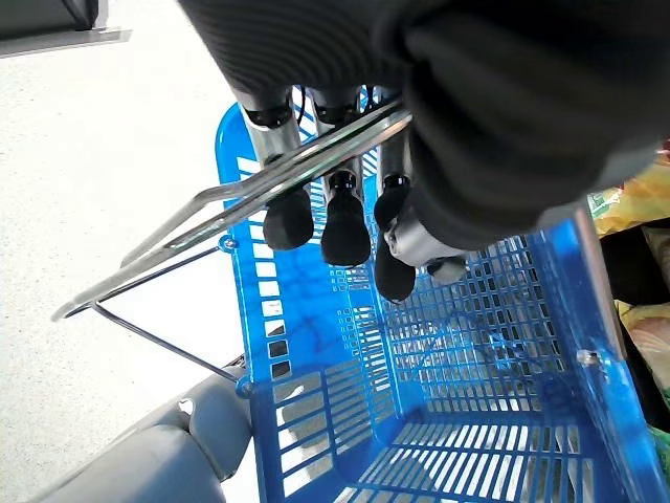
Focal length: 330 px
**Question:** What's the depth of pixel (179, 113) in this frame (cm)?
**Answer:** 74 centimetres

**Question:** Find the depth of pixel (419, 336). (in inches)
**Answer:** 17 inches

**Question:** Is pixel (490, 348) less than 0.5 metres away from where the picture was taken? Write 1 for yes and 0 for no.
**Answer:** 1

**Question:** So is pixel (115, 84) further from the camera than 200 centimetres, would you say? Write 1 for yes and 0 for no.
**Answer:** 0

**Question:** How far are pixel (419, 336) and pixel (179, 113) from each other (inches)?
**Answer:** 28 inches

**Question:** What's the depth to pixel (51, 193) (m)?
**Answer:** 0.64 metres

